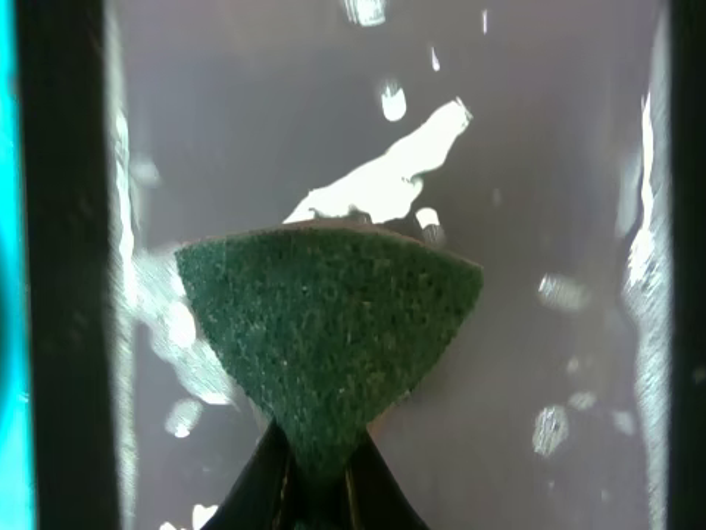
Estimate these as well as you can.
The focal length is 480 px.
What's the distance from my viewpoint to point 534,368 (inches)?

That's 6.0 in.

Tell me the distance from the camera to point 621,243. Report lengths in inches.

That's 5.9 in.

What's the depth to point 118,80 (inches)?

Approximately 5.9 in.

If you measured straight from point 543,345 to point 580,318 with a ruler, what would you get (inches)?

My estimate is 0.5 in.

Point 543,345 is how far from the camera (inches)?

Close to 6.0 in.

